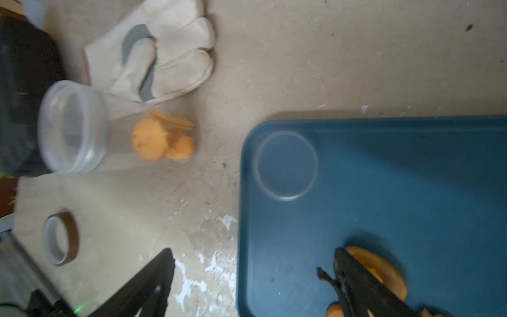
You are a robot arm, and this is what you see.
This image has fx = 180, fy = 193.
Prompt: If a printed copy of the photo were rotated by 180 degrees twice, where would the white glove at (159, 60) be, left or right?
Response: left

Prompt: In the camera image, does the white glove at (159, 60) fail to be on the gripper's right?
Response: yes

Prompt: Which side of the photo is the blue tray at (411, 178) not on, left or right?
Response: left

